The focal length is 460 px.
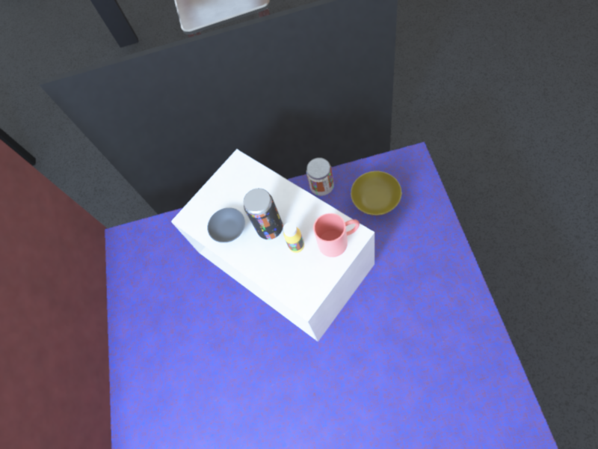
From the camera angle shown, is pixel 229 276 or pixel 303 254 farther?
pixel 229 276

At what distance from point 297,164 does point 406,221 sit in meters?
0.799

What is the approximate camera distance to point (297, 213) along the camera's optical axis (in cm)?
121.6

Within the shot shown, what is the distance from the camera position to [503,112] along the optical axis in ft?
7.464

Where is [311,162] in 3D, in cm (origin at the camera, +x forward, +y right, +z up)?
(141.6, 3.8, 19.1)

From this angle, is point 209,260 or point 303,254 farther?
point 209,260

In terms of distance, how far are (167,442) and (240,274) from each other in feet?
1.612

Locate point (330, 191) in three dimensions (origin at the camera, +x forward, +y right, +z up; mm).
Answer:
(1479, 101, 106)

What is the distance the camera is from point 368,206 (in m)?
1.441

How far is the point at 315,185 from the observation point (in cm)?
142.6

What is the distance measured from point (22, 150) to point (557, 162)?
2687mm

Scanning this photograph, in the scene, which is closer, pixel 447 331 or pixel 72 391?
pixel 72 391

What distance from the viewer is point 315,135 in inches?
75.95

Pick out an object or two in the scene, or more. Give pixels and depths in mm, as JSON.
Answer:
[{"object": "mug", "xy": [332, 231], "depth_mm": 1174}, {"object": "bottle", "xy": [293, 238], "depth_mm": 1096}, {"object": "bowl", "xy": [226, 225], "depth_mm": 1227}]

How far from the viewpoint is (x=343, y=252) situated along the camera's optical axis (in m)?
1.146

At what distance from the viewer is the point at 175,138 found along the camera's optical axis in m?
1.756

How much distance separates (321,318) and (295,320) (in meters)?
0.152

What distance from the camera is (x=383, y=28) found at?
4.985ft
